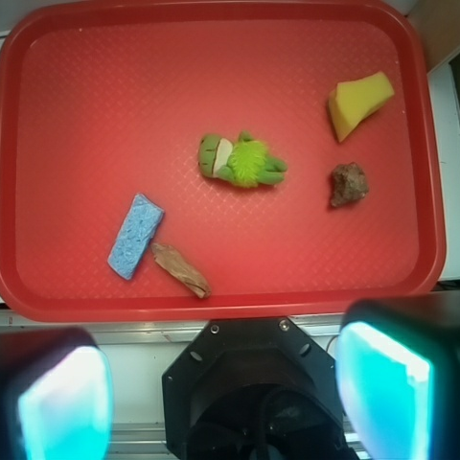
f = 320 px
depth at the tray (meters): 0.276
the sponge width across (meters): 0.038
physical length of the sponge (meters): 0.062
